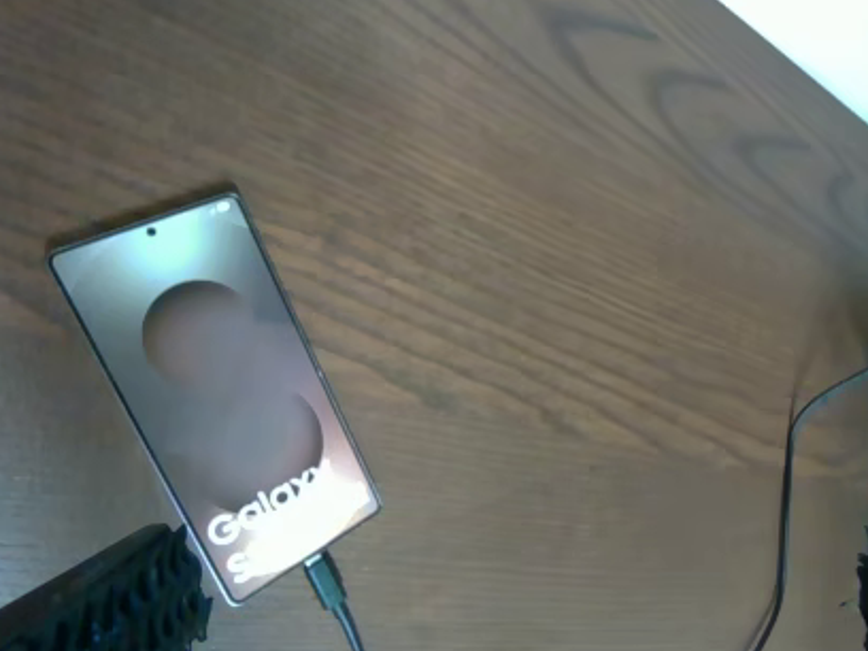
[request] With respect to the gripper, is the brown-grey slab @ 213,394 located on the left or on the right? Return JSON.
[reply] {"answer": "left"}
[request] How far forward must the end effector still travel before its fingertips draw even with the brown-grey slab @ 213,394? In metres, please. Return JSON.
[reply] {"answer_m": 0.178}
